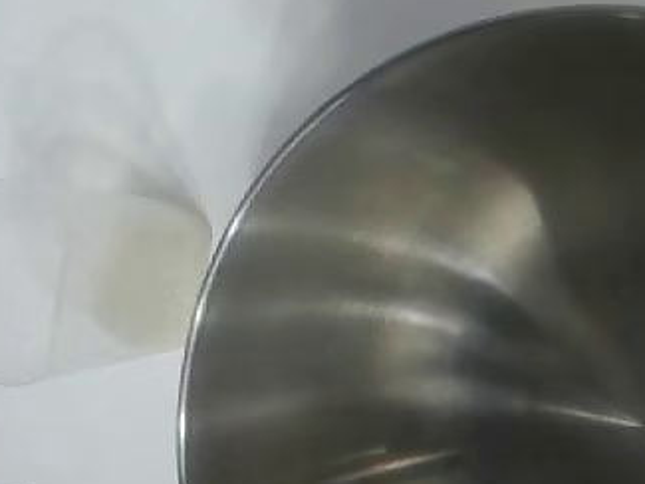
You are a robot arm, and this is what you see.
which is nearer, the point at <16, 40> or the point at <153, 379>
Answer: The point at <153, 379>
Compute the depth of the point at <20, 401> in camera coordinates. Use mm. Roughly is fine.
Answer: Approx. 387 millimeters
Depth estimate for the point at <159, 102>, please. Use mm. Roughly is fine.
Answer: Approx. 373 millimeters
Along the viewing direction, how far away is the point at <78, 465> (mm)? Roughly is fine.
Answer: Approx. 369 millimeters
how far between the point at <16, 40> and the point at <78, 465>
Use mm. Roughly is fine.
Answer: Approx. 165 millimeters
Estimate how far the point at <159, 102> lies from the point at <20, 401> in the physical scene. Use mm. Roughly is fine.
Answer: Approx. 123 millimeters
